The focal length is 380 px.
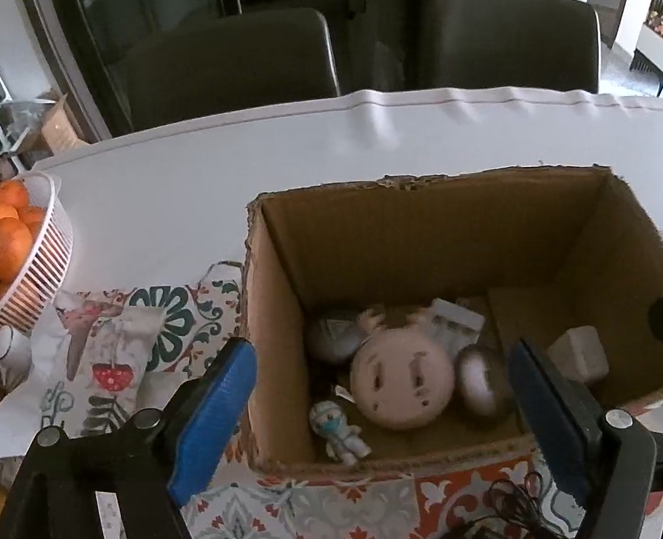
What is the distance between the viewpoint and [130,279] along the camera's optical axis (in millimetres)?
388

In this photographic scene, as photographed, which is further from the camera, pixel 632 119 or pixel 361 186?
pixel 632 119

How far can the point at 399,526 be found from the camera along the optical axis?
0.235m

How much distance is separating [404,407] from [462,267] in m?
0.113

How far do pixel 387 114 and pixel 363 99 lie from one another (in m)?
0.048

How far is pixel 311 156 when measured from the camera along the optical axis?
0.453 metres

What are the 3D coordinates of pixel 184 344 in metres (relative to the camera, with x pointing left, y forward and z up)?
(0.140, 0.338, -0.072)

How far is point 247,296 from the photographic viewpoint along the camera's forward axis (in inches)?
6.97

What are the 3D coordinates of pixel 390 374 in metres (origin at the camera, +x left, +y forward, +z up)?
(-0.038, 0.246, -0.070)

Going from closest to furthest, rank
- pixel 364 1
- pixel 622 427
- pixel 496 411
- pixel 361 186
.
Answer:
pixel 622 427
pixel 361 186
pixel 496 411
pixel 364 1

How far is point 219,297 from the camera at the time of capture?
36.1 centimetres

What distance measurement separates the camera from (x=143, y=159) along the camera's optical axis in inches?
19.81

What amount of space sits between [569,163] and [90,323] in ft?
1.820

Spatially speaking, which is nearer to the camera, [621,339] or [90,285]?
[621,339]

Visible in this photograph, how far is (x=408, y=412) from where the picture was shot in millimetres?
239

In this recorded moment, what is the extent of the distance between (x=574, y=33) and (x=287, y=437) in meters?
0.818

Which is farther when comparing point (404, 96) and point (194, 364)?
point (404, 96)

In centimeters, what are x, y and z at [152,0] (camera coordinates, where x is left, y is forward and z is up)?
(72.5, 107.6, 98.7)

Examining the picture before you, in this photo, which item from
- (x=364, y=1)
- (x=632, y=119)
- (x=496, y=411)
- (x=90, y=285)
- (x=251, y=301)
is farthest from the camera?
(x=364, y=1)

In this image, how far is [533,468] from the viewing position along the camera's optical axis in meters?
0.239

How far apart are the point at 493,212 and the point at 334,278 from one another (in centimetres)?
12.1

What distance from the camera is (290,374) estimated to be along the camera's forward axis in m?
0.230

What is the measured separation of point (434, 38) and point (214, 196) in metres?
0.503
